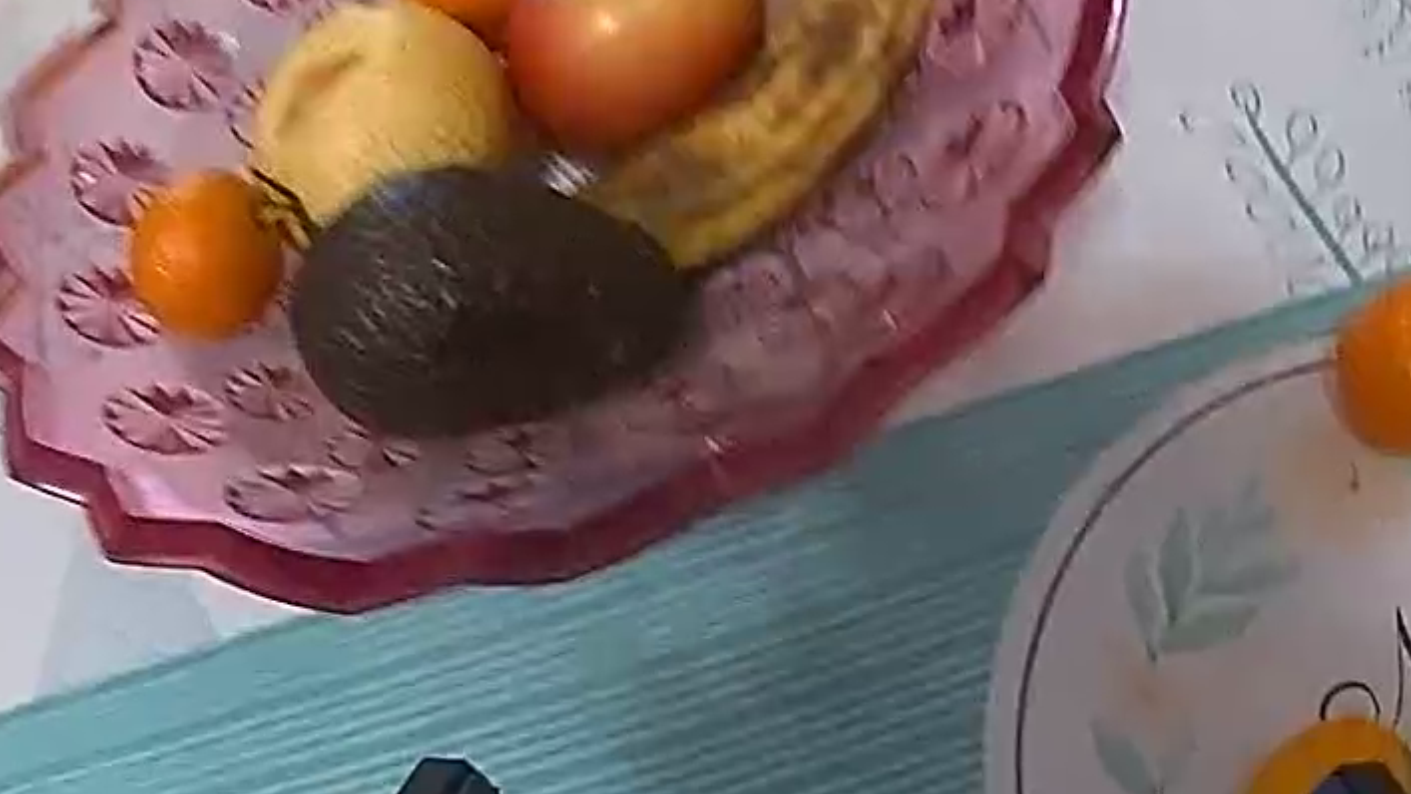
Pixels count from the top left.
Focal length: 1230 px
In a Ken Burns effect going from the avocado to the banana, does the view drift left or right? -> right
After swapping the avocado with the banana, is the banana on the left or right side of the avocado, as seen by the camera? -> left
